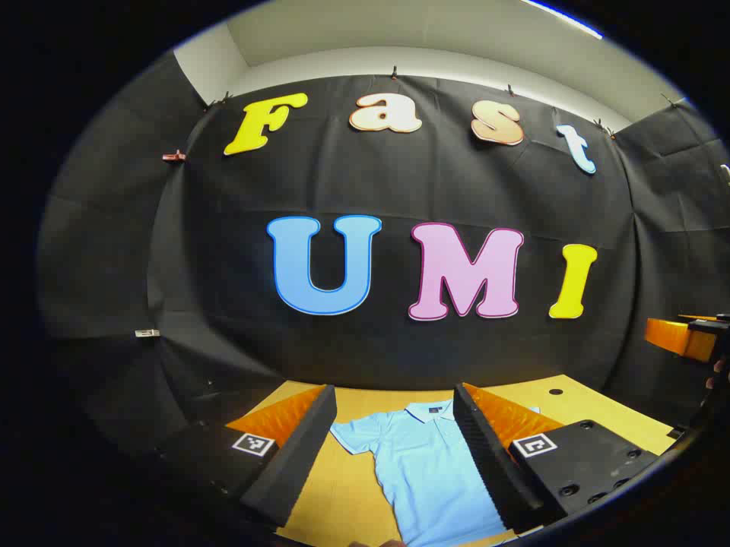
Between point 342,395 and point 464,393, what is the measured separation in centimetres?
69.9

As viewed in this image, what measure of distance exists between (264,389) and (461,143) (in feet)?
3.905

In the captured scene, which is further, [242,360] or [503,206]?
[242,360]

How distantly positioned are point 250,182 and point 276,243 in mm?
266

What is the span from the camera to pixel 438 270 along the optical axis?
2.161 feet

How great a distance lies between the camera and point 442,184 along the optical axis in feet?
2.143

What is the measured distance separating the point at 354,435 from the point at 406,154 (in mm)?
905

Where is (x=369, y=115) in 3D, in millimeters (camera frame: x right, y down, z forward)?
(-8, -618, 671)

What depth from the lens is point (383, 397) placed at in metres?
0.688

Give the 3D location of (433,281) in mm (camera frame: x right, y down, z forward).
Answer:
(190, 25, 663)

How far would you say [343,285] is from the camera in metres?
0.680

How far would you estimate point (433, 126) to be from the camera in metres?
0.656

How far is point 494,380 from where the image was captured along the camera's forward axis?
2.269ft

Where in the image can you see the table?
(595,406)

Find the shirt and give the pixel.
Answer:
(428, 471)

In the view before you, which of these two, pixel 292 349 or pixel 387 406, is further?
pixel 292 349

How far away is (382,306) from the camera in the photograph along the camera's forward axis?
0.689m

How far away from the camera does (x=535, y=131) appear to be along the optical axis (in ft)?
2.008

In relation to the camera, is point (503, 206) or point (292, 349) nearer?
point (503, 206)
